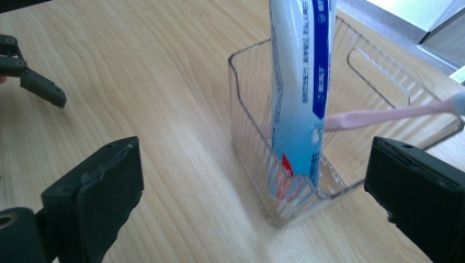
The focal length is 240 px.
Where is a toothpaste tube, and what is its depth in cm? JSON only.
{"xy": [303, 18], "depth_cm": 14.0}
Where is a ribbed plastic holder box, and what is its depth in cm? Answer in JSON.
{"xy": [382, 81], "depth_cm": 30.1}
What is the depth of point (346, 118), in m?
0.166
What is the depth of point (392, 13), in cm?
132.4
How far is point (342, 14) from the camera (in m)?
0.382
